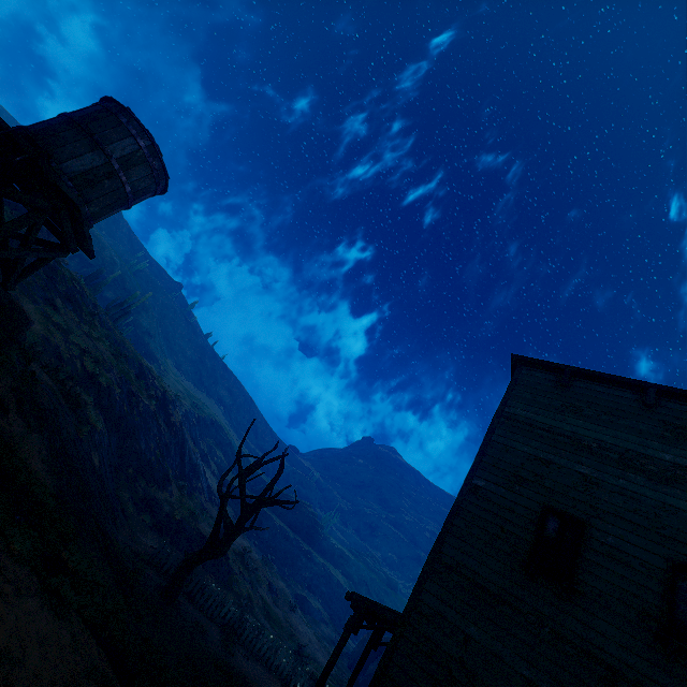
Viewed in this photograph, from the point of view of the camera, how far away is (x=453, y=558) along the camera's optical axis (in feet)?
23.4

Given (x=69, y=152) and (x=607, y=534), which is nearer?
(x=607, y=534)

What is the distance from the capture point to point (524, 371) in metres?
10.1

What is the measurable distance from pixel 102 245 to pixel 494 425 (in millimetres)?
61800

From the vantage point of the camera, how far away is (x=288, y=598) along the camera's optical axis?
29734mm

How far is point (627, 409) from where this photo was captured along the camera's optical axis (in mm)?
8367

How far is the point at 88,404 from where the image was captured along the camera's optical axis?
1656cm

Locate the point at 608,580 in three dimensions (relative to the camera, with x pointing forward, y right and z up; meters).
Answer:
(6.18, 4.76, -4.26)

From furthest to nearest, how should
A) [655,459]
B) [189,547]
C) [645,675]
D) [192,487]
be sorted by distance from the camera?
[192,487] → [189,547] → [655,459] → [645,675]

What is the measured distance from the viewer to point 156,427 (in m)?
24.5

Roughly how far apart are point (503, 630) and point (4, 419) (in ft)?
35.9

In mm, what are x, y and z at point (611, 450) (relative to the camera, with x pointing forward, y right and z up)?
(7781, 6067, -2419)

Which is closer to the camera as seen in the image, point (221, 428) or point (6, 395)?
point (6, 395)

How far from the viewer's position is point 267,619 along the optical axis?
22047 mm

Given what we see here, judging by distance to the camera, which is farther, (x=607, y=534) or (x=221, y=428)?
(x=221, y=428)

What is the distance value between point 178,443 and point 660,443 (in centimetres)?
2985

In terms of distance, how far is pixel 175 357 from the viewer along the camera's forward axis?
72188mm

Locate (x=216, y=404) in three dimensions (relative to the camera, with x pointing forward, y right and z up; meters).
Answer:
(77.81, -28.81, -13.74)

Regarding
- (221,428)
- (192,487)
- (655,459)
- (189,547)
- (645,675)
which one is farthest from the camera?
(221,428)

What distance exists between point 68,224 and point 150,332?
51974mm

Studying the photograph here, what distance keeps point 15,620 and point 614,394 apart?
470 inches

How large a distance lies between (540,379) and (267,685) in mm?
14209

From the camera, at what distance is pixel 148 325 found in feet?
180
